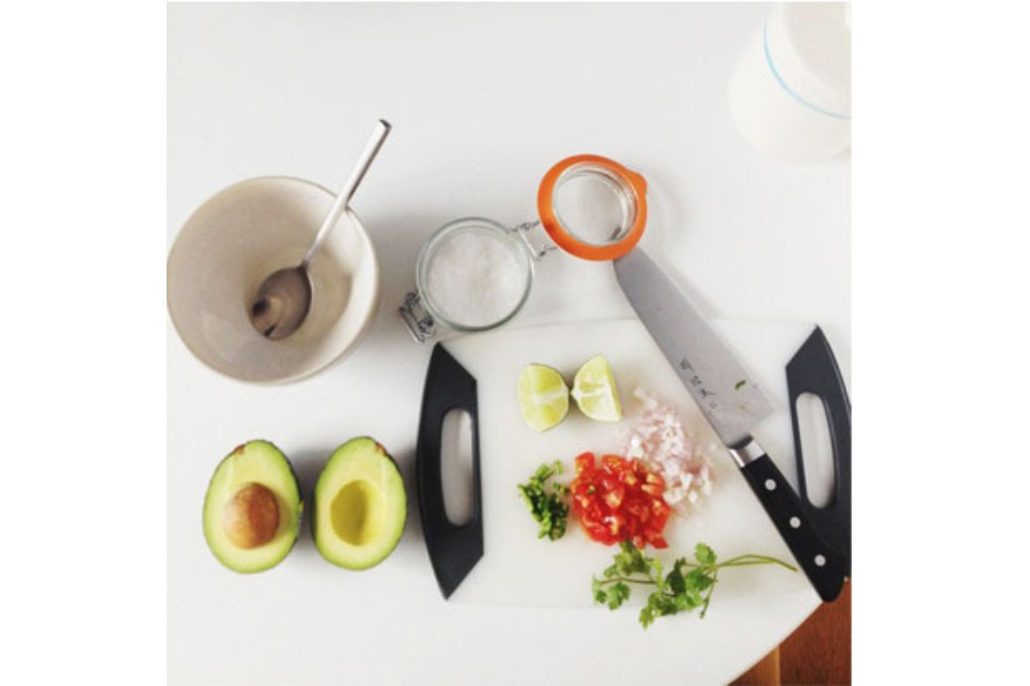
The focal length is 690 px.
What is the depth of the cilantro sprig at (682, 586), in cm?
67.3
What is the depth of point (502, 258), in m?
0.70
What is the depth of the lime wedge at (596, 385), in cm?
70.7
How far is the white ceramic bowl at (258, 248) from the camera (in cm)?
62.4
